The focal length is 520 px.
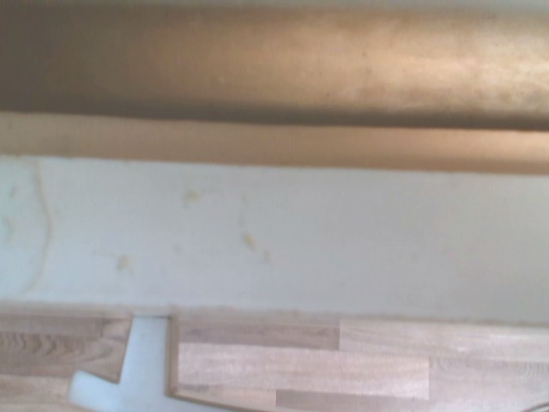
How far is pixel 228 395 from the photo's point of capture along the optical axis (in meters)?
0.862

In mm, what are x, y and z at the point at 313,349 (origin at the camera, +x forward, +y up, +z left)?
(877, -249, -64)

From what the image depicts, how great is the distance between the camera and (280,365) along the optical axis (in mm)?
872

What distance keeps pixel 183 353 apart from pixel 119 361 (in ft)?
0.349

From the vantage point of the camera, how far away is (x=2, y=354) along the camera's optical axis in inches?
34.57

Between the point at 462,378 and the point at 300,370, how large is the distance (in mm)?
267

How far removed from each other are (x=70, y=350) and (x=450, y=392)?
2.078 feet

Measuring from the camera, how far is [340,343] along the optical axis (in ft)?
2.884

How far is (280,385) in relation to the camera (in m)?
0.865

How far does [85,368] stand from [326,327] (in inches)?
16.01

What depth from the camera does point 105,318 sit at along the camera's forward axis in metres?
0.891

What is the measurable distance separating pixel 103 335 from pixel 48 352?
0.094 metres

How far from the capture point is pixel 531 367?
2.854ft

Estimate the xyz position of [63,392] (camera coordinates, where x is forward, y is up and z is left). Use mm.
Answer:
(864, -314, 349)

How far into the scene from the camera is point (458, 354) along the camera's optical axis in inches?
34.43

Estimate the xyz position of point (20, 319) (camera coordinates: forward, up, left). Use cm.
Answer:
(89.0, -20.0, 43.3)

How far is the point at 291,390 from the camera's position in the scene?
2.833 ft

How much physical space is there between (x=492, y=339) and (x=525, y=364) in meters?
0.065
